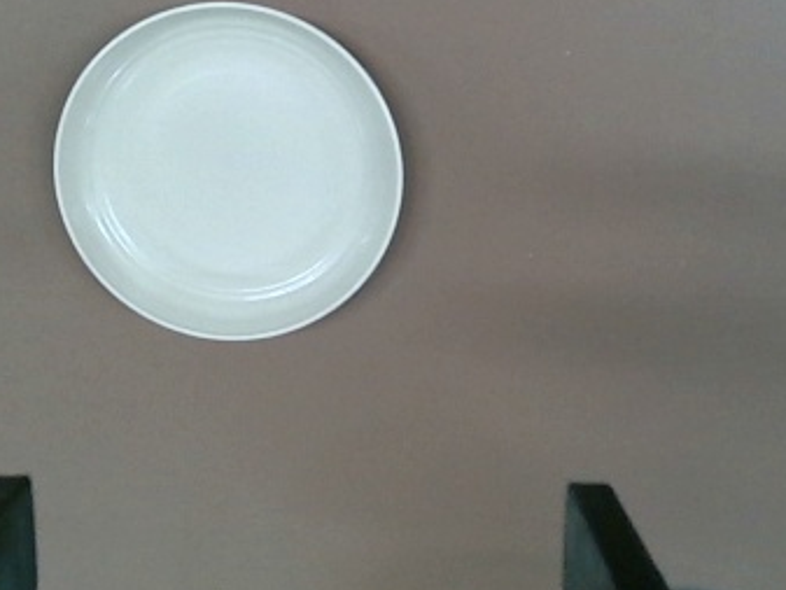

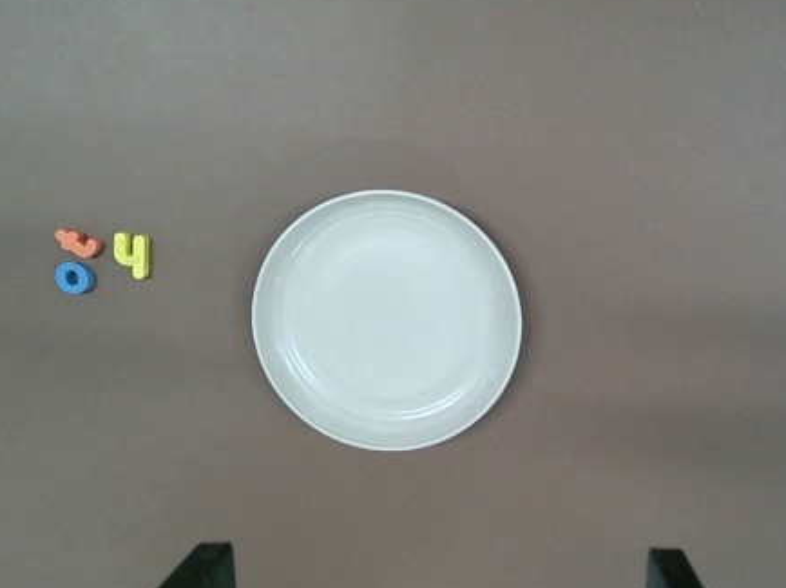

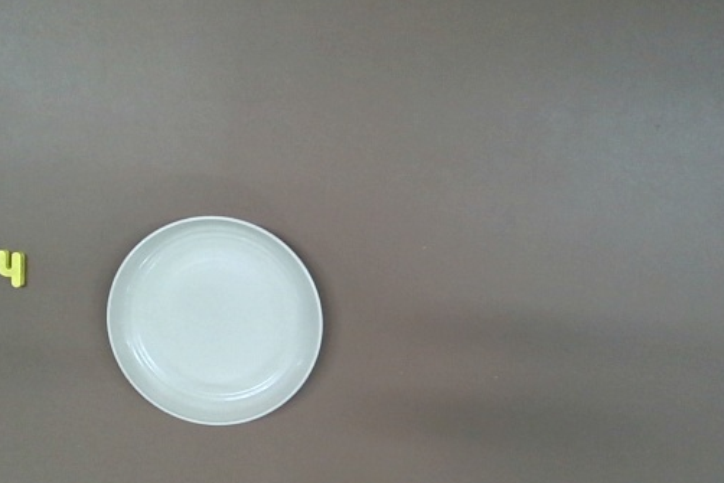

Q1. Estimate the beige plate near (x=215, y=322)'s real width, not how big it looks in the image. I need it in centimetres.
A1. 20.1 cm

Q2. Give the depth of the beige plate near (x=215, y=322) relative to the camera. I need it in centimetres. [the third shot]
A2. 53.4 cm

